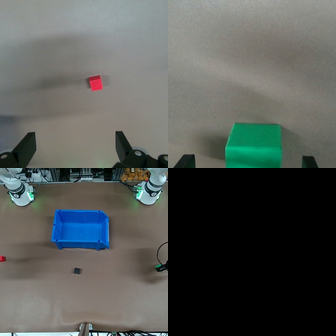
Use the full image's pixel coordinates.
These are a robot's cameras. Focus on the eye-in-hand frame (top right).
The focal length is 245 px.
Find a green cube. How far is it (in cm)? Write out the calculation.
Location: (253, 158)
Opposite edges: (225, 158), (281, 160)
Span in the image = √((281 − 225)² + (160 − 158)²) = 56 px
Real span ≈ 3.2 cm
Depth = focal length × real span ÷ span in the image = 245 × 3.2 ÷ 56 = 14.0 cm
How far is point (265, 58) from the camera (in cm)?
15.8
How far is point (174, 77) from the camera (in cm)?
16.5
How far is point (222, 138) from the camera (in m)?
0.17
